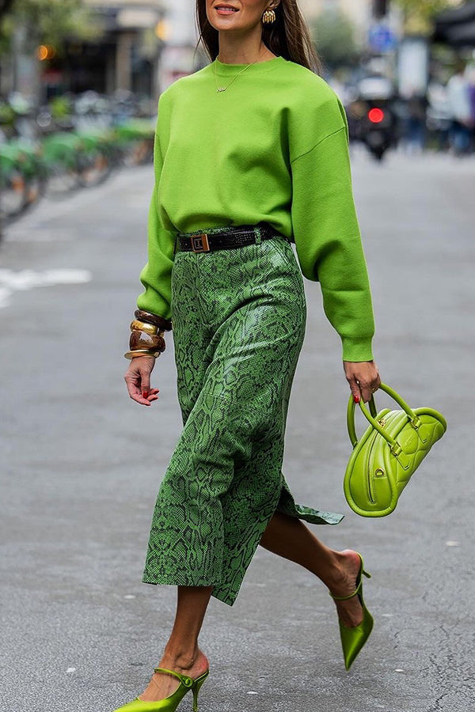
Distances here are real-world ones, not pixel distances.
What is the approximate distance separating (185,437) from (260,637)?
1.08 metres

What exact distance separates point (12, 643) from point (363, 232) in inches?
503

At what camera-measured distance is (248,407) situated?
10.9 feet

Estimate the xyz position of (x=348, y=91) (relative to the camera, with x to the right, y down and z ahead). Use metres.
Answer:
(4.37, -10.41, 58.41)

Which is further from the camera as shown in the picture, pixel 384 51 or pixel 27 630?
pixel 384 51

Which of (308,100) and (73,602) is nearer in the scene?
(308,100)

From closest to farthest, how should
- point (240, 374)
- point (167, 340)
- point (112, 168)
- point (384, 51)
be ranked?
1. point (240, 374)
2. point (167, 340)
3. point (112, 168)
4. point (384, 51)

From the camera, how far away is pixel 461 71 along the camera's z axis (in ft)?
110

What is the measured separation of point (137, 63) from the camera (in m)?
70.1

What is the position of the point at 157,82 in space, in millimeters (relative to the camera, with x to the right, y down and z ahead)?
(-3928, -13503, 73375)

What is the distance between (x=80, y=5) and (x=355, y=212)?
1135 inches

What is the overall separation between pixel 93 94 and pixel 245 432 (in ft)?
162

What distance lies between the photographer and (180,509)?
10.9 ft

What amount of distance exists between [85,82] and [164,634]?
65707mm

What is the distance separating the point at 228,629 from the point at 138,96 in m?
56.8

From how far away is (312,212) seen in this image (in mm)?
3379

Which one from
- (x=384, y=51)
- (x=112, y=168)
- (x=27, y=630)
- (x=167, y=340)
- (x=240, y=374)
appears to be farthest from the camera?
(x=384, y=51)

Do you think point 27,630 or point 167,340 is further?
point 167,340

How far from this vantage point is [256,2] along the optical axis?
134 inches

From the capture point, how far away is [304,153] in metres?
3.33

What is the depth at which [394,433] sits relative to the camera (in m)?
3.51

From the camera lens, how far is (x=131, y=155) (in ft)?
103

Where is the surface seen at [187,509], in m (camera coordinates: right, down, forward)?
(-0.11, 0.34, 3.31)
